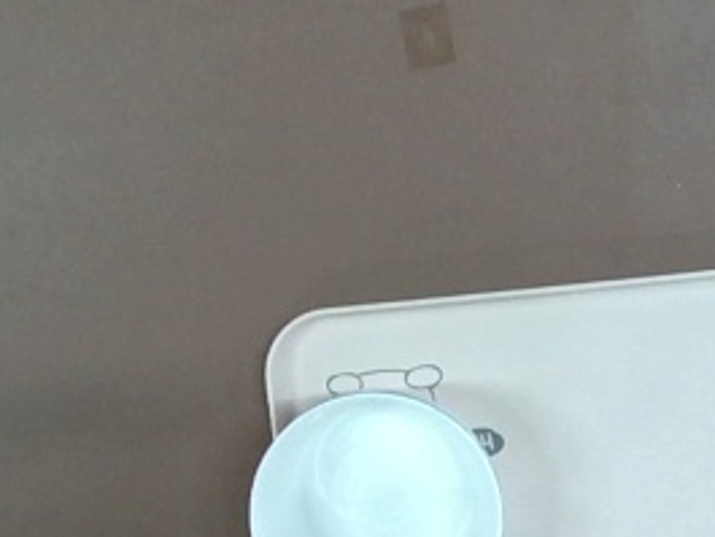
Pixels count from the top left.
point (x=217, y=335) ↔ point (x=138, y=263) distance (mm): 54
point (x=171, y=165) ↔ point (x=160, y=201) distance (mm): 18
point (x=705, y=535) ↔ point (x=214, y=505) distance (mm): 257
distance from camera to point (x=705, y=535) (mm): 522
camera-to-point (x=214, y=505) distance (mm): 547
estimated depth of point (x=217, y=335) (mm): 542
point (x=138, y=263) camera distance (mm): 543
